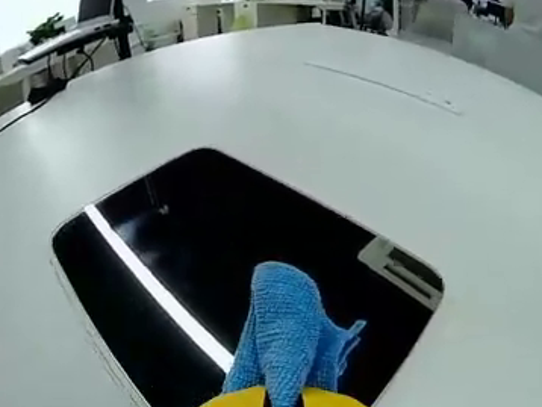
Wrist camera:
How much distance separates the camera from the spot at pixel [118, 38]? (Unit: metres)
0.829 m
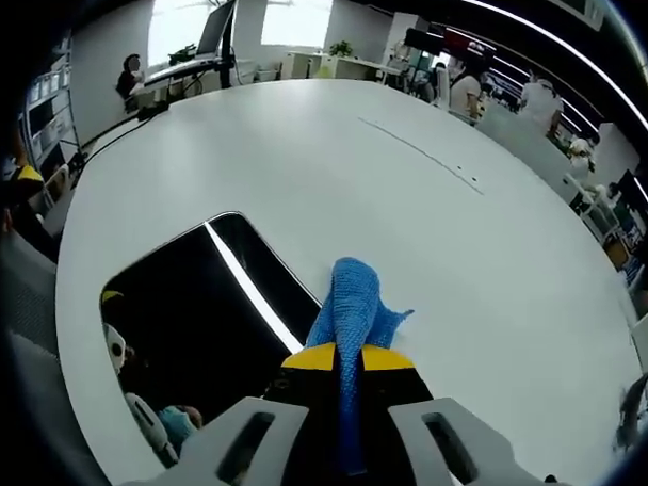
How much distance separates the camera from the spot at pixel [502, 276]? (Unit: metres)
0.184 m
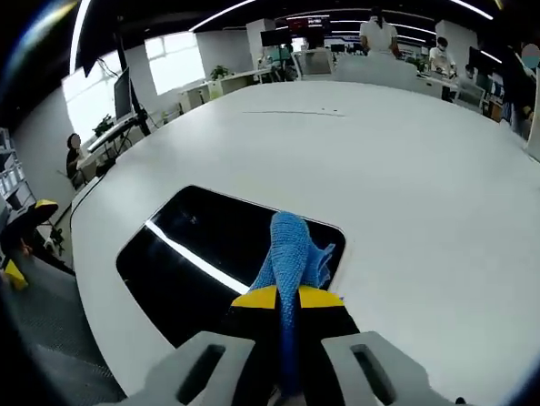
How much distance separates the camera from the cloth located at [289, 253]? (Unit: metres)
0.111 m
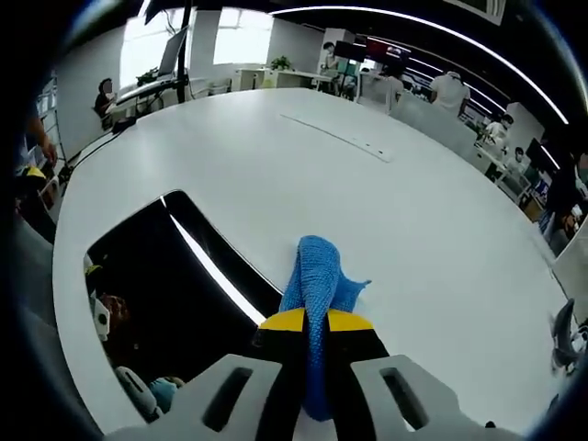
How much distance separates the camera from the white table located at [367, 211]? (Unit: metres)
0.222 m
